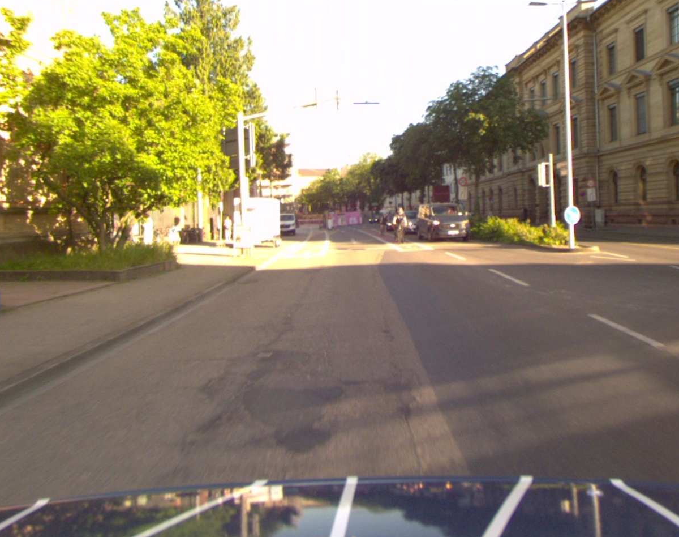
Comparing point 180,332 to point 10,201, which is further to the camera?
point 10,201

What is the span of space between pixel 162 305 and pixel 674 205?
32336 millimetres

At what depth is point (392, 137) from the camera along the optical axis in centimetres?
5277

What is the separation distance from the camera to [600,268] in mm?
13307

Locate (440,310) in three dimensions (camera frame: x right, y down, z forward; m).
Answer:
(1.72, 0.68, 8.77)

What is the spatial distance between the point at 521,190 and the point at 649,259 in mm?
39693

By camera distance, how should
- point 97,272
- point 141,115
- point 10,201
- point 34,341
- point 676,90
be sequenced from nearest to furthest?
1. point 34,341
2. point 97,272
3. point 141,115
4. point 10,201
5. point 676,90

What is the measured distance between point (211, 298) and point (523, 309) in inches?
253

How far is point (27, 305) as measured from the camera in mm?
9749

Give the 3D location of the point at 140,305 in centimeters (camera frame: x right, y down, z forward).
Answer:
(-378, 66, 1002)

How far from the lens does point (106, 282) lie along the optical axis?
39.8ft

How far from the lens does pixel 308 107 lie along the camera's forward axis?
19267 mm

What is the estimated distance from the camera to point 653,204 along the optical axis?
3266 centimetres

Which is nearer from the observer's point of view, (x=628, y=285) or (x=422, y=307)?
(x=422, y=307)

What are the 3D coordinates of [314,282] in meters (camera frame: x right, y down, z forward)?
(-0.61, 0.32, 13.26)

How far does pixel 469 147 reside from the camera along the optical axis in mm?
32483

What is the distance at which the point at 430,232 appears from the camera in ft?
84.0

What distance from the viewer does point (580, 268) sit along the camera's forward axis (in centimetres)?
1330

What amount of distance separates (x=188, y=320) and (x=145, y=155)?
628 centimetres

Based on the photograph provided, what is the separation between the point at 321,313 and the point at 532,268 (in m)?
7.14

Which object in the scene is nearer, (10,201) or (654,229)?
(10,201)

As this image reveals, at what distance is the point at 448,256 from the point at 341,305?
872cm

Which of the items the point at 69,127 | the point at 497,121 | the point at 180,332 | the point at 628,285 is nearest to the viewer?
the point at 180,332
